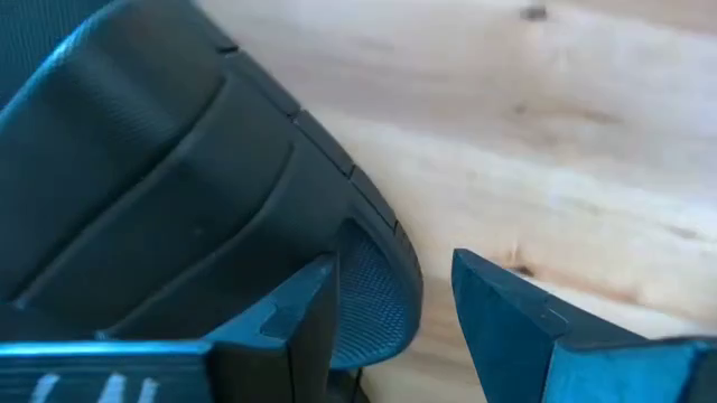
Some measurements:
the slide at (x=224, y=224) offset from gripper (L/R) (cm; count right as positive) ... -5.4
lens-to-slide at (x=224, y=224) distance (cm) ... 11.2
